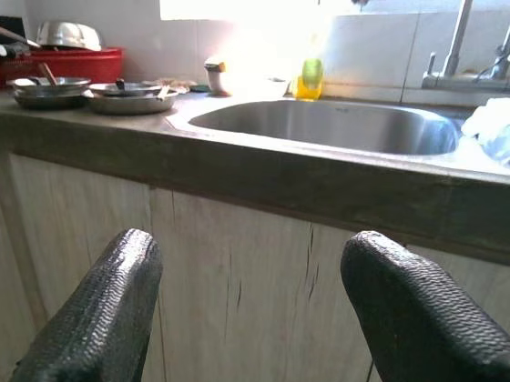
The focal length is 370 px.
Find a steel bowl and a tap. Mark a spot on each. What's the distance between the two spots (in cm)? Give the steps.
Steel bowl: pixel (59, 34), depth ≈ 99.6 cm
Tap: pixel (490, 79), depth ≈ 68.9 cm
Difference in the image plane ≈ 96.7 cm
Depth difference = 99.6 - 68.9 = 30.7 cm
Distance = sqrt(difference in the image plane^2 + depth difference^2) = sqrt(96.7^2 + 30.7^2) = 101.5 cm
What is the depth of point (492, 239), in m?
0.378
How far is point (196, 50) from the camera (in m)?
1.081
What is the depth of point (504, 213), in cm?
36.3
